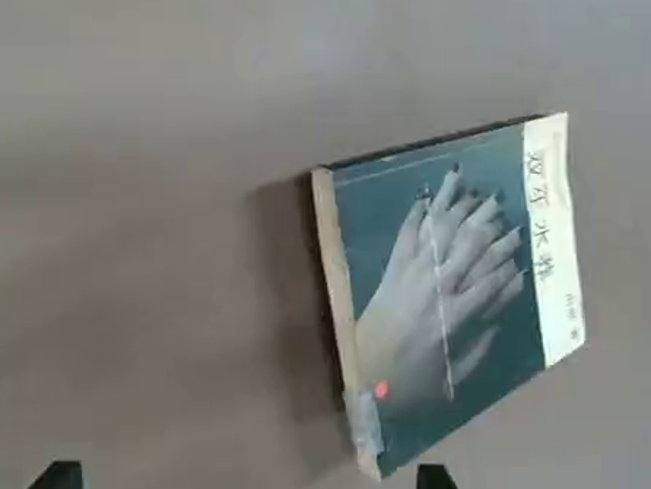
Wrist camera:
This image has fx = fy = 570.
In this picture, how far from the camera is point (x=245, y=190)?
It's roughly 0.27 meters from the lens.
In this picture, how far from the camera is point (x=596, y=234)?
It's roughly 0.45 meters from the lens.
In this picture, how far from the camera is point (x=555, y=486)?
It's roughly 0.45 meters from the lens.
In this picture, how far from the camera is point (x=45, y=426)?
It's roughly 0.22 meters from the lens.
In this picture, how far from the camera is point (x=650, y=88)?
It's roughly 0.47 meters from the lens.
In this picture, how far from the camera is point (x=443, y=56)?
It's roughly 0.34 meters from the lens.
